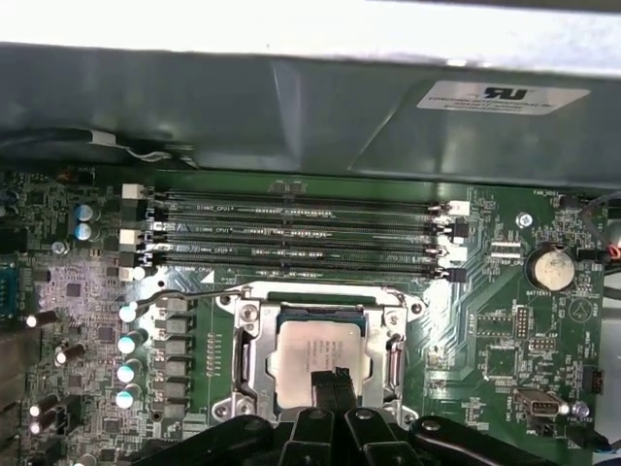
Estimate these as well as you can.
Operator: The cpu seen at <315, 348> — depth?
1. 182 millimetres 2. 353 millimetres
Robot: 1
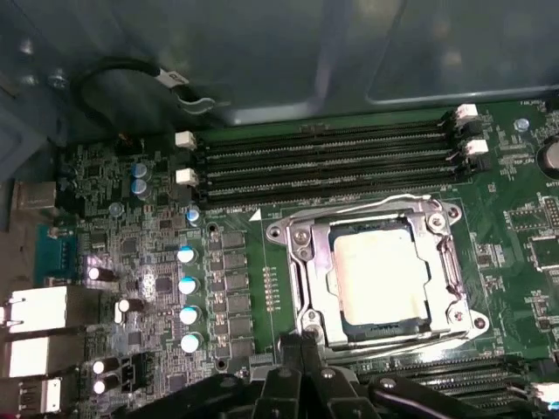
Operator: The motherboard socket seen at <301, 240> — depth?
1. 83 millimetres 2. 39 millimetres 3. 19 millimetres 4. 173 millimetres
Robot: 4
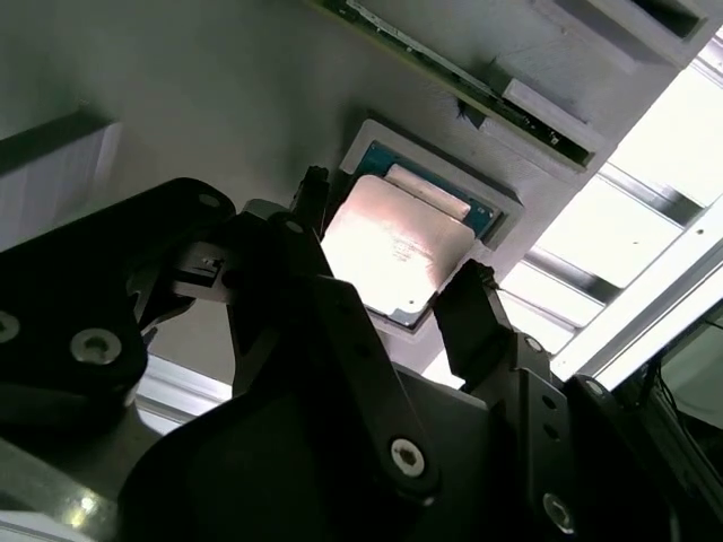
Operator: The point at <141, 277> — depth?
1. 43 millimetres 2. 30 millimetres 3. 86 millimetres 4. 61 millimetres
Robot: 3
